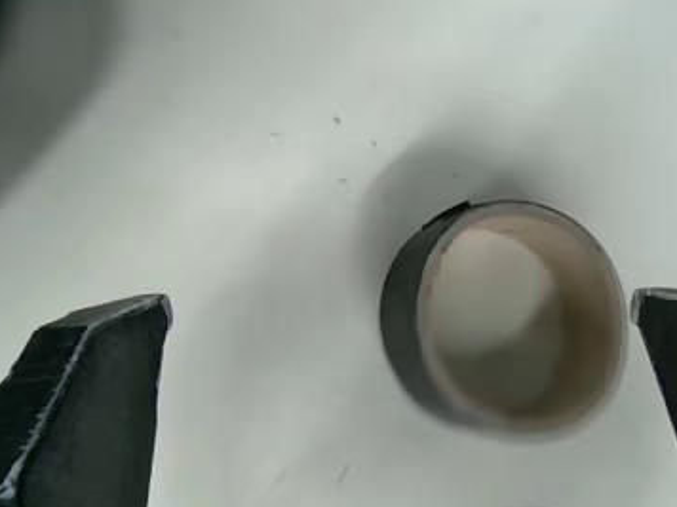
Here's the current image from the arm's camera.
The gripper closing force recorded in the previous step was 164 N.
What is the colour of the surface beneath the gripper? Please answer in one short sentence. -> The surface is white.
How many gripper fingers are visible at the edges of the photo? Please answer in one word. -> Two
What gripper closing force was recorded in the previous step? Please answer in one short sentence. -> The recorded gripper closing force was 164 N.
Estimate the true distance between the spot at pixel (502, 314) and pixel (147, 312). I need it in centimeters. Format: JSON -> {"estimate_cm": 9.3}
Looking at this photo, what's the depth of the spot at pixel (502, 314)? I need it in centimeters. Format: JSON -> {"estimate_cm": 16.7}
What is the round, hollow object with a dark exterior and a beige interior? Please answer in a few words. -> A short, open ring or tube
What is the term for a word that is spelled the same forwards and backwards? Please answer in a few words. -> A palindrome
